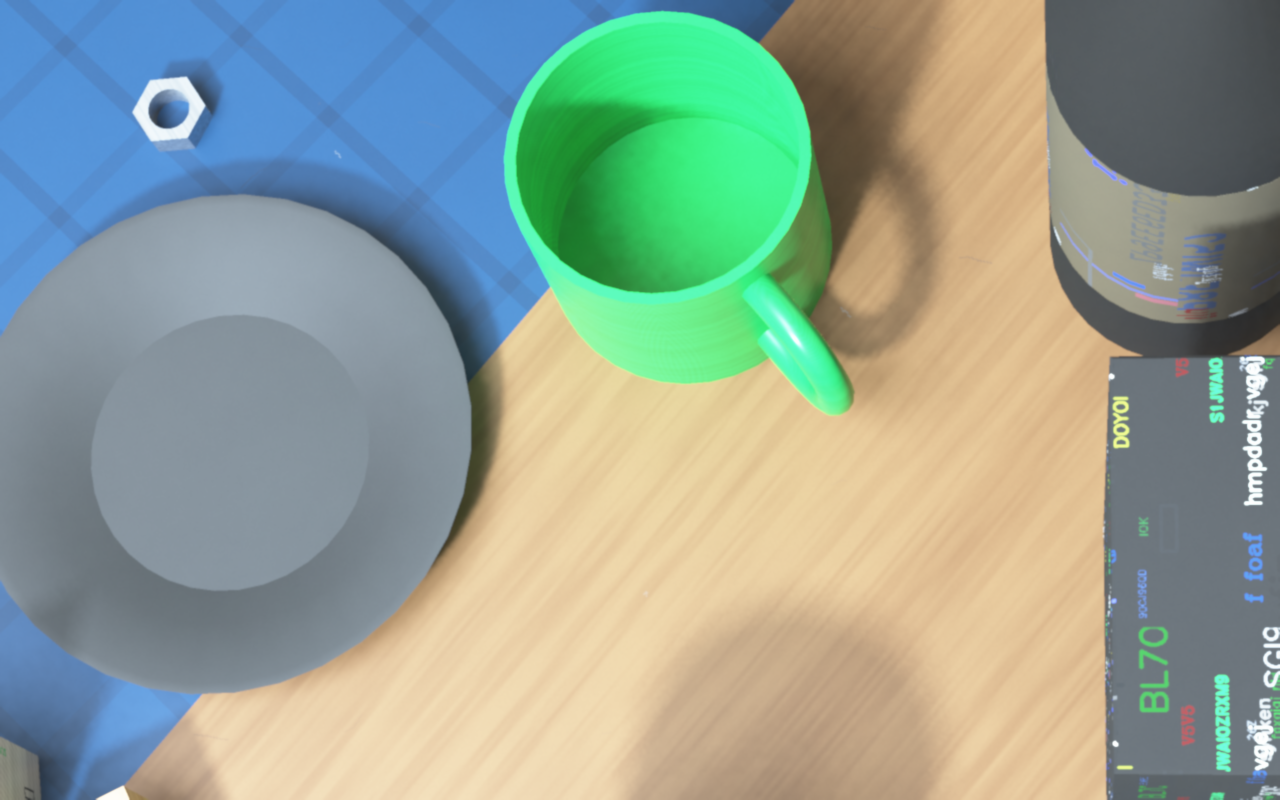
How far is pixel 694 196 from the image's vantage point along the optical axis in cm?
97.7

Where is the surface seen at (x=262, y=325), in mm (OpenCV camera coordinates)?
(-111, -22, 984)

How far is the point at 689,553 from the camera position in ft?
3.13

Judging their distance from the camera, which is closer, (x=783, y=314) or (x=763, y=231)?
(x=783, y=314)

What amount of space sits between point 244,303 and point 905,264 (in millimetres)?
194

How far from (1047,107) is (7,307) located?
334 mm

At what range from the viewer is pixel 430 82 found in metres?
1.00

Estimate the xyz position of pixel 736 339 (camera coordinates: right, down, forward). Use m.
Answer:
(0.027, -0.017, 0.934)

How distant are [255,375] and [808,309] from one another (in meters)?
0.16

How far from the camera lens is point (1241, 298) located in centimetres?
89.6

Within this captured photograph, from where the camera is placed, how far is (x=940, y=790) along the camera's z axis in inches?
36.53

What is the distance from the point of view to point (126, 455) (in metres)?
0.98

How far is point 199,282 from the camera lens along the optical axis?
3.228ft

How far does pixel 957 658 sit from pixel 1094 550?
0.161 feet

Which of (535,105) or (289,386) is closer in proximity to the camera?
(535,105)

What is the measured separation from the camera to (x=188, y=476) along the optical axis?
3.197 ft

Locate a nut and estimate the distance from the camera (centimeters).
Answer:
(164, 96), 100.5 centimeters
